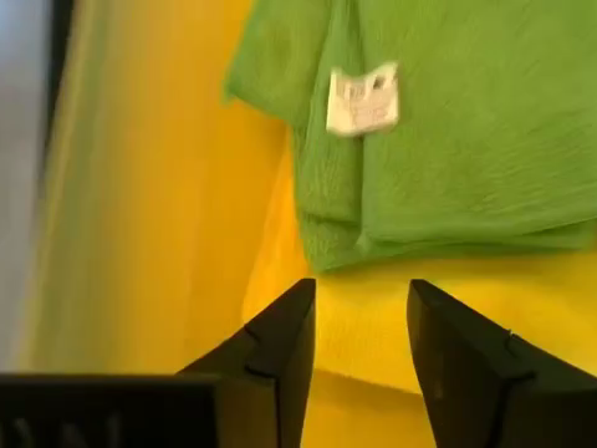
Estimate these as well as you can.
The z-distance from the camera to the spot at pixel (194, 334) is 16 centimeters.
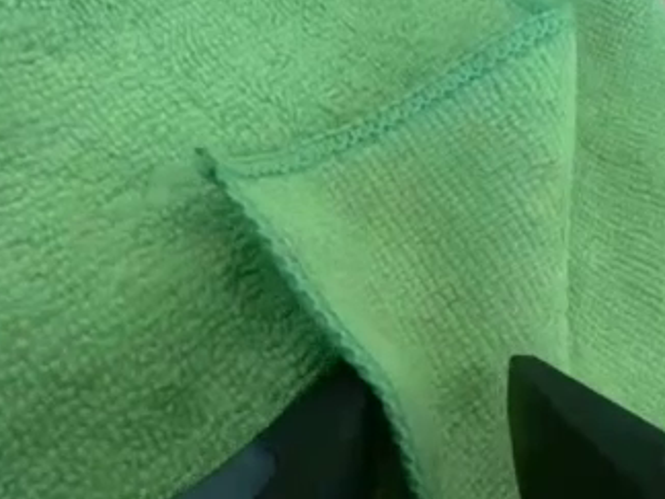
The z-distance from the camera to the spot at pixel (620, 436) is 8 centimeters.
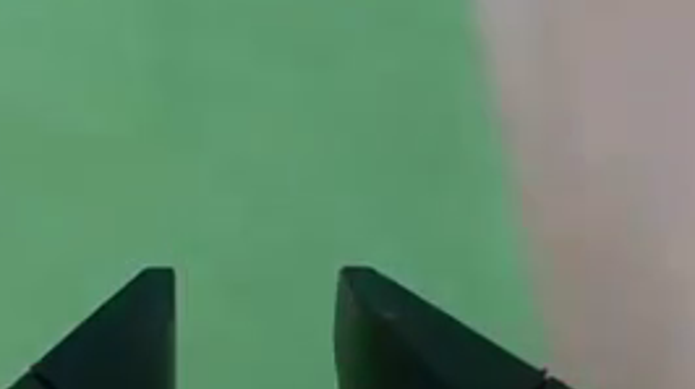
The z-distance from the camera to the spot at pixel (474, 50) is 19 centimeters.
